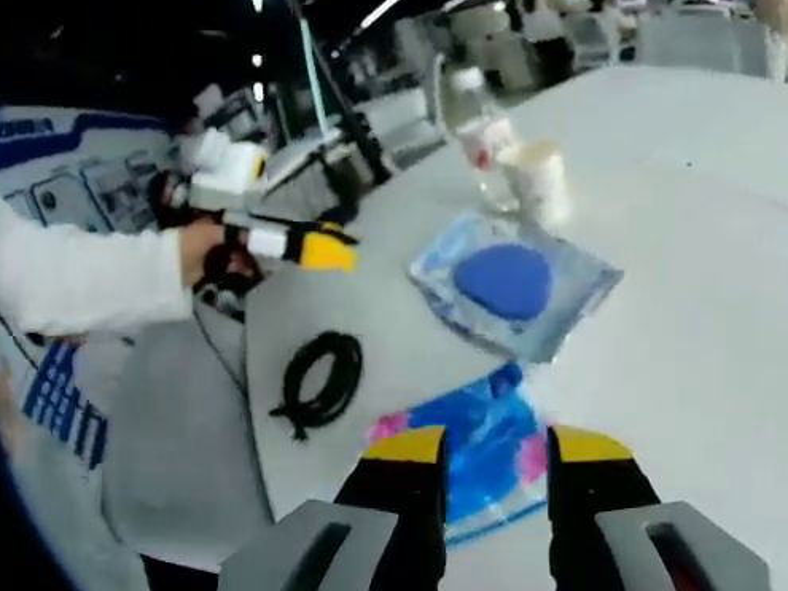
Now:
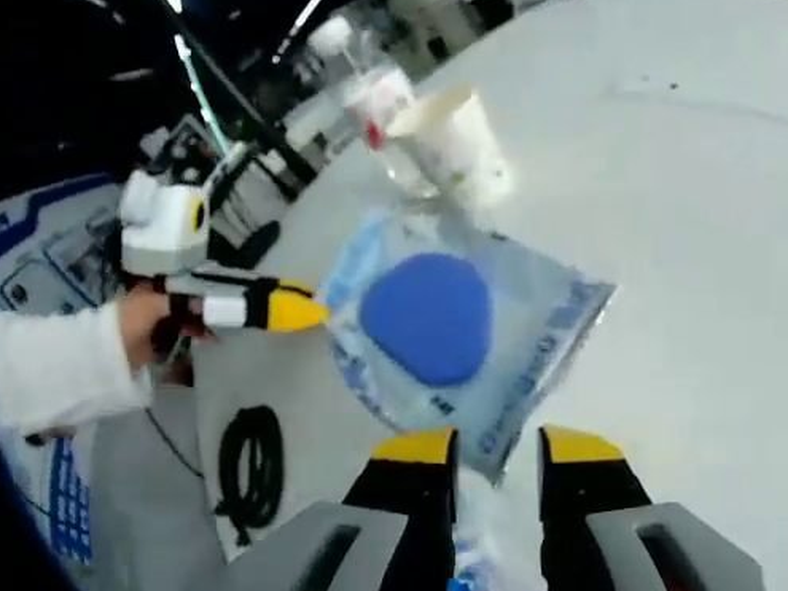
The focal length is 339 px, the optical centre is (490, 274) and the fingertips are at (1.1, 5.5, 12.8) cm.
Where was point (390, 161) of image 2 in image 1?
[485, 178]
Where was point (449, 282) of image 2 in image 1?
[523, 262]
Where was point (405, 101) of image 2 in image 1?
[508, 140]
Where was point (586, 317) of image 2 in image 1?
[608, 285]
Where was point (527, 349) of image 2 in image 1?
[573, 300]
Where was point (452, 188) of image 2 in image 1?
[533, 207]
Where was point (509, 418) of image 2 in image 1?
[557, 338]
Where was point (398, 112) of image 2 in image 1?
[504, 147]
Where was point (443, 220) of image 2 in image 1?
[521, 227]
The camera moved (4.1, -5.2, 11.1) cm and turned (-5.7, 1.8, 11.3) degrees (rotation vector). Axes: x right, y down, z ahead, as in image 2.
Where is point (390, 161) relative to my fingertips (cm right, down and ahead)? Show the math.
Match in image 1: (485, 178)
Lens distortion: too large to triangulate
Depth ≈ 26.3 cm
Right of the camera ≈ -8.3 cm
Down from the camera ≈ -9.5 cm
From the fingertips = (right, down, depth) − fingertips = (-8.3, -9.5, 26.3) − (1.1, 5.5, 12.8) = (-9.4, -15.0, 13.5) cm
Would closing now pinch that exact spot? no
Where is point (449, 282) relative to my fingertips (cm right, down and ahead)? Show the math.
Match in image 1: (523, 262)
Lens distortion: small
With the camera's turn undone = (523, 262) rotated by (5.7, -1.8, -11.3) degrees = (506, 223)
Disparity in y = 223 − 282 = -59 px
Pixels from centre = 223 − 274 = -51 px
Depth = (focal length × move down − pixels from centre × move ahead) ÷ disparity = (339 × (-5.2) − (-51) × 11.1) ÷ (-59) = (-1762.8 − (-566.1)) ÷ (-59) = -1196.7 ÷ (-59) = 20.3 cm
Right of the camera = (x − centre x) × depth ÷ focal length = (449 − 490) × 20.3 ÷ 339 = -2.5 cm
Down from the camera = (y − centre y) × depth ÷ focal length = (282 − 274) × 20.3 ÷ 339 = 0.5 cm
From the fingertips = (right, down, depth) − fingertips = (-2.5, 0.5, 20.3) − (1.1, 5.5, 12.8) = (-3.6, -5.0, 7.5) cm
Would closing now pinch that exact spot? no
